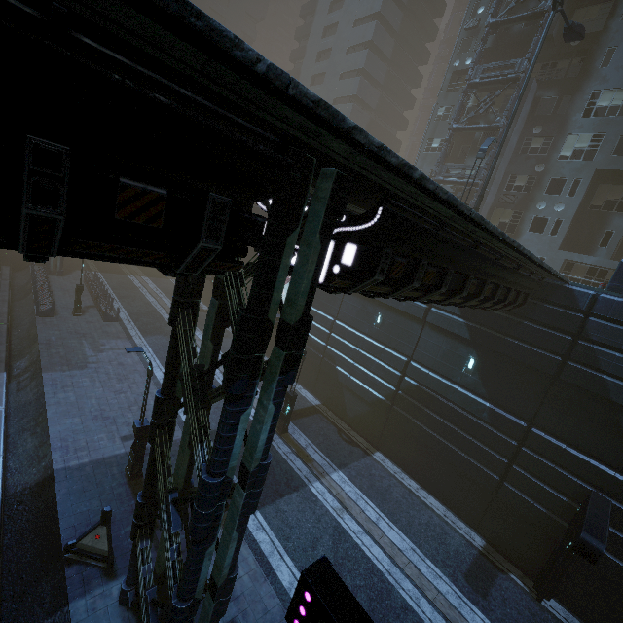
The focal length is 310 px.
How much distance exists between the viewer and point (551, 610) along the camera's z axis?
39.5 feet

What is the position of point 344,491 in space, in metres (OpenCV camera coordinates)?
(1.56, 8.60, 14.91)

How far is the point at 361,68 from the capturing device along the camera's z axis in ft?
127

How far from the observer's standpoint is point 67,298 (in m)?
26.9

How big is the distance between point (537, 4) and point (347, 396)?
33.5 meters

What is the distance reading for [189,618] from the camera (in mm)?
6344

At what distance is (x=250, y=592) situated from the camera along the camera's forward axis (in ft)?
32.2

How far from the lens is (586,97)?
23188 millimetres

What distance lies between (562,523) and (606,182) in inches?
960

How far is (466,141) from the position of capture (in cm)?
3069

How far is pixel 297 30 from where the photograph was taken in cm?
4753

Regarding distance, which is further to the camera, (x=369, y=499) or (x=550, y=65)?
(x=550, y=65)

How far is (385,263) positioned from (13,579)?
14022 millimetres

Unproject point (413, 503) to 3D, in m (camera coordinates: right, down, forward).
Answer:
(5.01, 9.47, 15.34)

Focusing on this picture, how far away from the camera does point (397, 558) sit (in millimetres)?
12305

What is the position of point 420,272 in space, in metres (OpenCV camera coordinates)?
(2.19, -0.80, 6.29)

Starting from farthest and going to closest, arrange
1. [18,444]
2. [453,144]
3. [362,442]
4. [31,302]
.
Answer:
[453,144] > [31,302] > [362,442] > [18,444]

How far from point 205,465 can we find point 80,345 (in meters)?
20.1

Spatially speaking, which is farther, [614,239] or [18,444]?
[614,239]

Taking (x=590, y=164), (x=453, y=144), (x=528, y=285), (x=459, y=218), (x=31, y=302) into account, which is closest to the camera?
(x=459, y=218)

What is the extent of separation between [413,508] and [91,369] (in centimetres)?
1918

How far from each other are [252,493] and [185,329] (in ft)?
11.6

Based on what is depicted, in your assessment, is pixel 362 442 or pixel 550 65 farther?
pixel 550 65
